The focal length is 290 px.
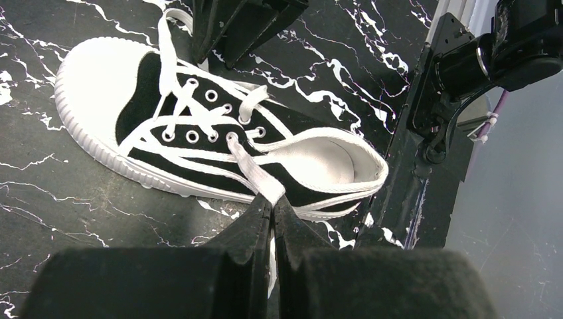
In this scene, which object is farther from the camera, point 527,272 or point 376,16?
point 527,272

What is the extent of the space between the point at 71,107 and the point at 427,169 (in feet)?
1.186

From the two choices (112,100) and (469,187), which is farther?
(469,187)

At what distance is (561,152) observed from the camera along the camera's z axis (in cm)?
49.0

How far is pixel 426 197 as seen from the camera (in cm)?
34.2

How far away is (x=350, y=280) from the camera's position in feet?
0.103

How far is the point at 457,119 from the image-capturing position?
389 millimetres

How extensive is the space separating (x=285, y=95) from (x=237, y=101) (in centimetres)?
9.4

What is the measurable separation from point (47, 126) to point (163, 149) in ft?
0.299

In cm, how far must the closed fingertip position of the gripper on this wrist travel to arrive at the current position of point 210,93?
9.4

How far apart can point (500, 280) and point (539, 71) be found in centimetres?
27.2

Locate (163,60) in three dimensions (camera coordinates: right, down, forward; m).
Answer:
(-0.078, -0.070, 0.197)

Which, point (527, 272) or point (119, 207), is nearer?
point (119, 207)

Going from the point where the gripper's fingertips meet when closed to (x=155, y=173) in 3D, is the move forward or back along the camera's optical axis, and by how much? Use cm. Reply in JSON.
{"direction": "forward", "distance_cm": 4.4}

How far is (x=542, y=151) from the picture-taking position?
18.32 inches

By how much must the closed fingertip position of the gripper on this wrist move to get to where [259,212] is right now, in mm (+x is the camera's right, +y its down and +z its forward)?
(-4, 1, -40)

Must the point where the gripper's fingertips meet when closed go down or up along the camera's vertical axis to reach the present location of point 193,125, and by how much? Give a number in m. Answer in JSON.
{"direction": "up", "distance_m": 0.043}

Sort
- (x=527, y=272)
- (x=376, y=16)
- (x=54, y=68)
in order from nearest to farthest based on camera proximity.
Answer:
(x=54, y=68), (x=376, y=16), (x=527, y=272)

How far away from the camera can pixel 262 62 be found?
0.280 metres

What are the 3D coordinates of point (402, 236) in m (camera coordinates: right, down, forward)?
(0.141, 0.084, 0.322)

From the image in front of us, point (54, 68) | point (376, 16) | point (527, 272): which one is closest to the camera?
point (54, 68)

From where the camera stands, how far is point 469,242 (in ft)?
1.195

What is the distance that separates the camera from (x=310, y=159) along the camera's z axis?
21.5 cm

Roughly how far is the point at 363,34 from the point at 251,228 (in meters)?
0.321

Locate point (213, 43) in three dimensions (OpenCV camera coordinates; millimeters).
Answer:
(-49, -92, 222)

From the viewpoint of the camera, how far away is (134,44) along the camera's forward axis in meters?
0.195

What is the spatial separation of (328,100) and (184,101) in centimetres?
16.4
